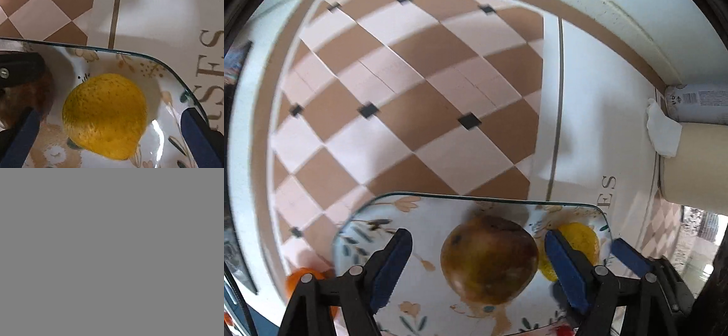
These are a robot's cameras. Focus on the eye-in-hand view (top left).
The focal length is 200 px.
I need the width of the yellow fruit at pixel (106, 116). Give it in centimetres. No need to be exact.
The yellow fruit at pixel (106, 116): about 5 centimetres.
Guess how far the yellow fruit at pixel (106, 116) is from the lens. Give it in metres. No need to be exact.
It's roughly 0.11 metres from the lens.
